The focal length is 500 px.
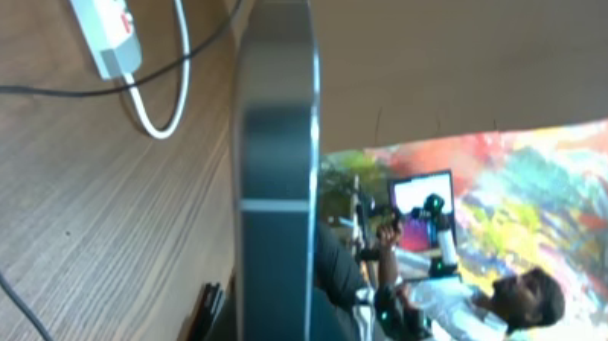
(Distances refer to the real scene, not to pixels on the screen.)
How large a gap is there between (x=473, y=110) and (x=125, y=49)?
64.6 centimetres

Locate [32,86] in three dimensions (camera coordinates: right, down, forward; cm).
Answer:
(-21.2, -6.6, 37.0)

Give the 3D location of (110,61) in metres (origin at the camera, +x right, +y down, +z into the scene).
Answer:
(-0.182, -0.102, 0.450)

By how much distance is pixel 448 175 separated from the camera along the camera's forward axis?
8.390ft

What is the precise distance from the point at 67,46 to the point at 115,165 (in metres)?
0.12

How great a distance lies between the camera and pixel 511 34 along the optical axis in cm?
81.6

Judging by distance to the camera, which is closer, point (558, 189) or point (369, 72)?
point (369, 72)

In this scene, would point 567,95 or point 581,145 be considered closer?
point 567,95

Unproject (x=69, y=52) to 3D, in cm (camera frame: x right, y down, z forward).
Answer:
(-20.6, -10.3, 41.7)

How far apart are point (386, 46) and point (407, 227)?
1.67 meters

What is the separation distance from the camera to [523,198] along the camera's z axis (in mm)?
2556

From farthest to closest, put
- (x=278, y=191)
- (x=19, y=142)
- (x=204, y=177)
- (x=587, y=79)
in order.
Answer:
(x=587, y=79) > (x=204, y=177) > (x=19, y=142) > (x=278, y=191)

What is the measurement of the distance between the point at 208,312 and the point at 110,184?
25.5 cm

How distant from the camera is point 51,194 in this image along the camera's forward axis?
38.2 centimetres

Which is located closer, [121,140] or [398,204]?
[121,140]

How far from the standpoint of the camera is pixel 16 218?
0.35 metres

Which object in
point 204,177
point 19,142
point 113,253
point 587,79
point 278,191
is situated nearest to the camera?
point 278,191

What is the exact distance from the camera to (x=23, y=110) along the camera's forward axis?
35.8cm

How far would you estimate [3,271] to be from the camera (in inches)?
13.10

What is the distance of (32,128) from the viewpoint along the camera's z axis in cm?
36.8

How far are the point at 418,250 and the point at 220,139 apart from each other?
68.38 inches

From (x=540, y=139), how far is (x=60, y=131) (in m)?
2.43

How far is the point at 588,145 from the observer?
2.40 metres
